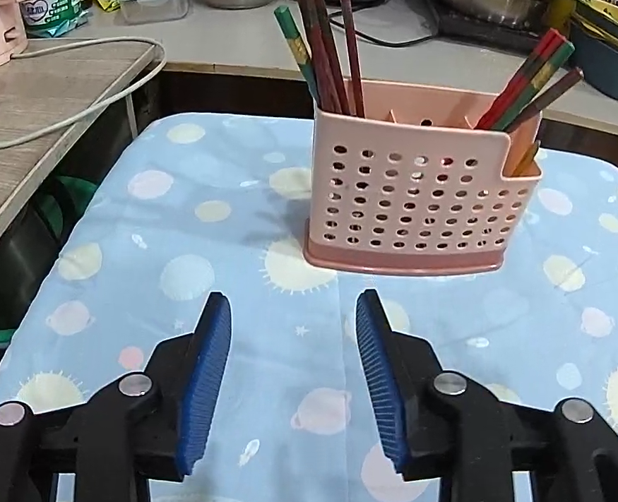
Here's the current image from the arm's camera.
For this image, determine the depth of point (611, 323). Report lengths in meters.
Roughly 0.332 meters from the viewpoint.
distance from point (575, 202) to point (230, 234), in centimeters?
~39.8 centimeters
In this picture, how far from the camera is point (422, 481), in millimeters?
It's 250 millimeters away.
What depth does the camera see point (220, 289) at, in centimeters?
Around 34.6 centimeters.
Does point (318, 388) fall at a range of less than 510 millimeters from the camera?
yes
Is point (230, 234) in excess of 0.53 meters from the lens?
no
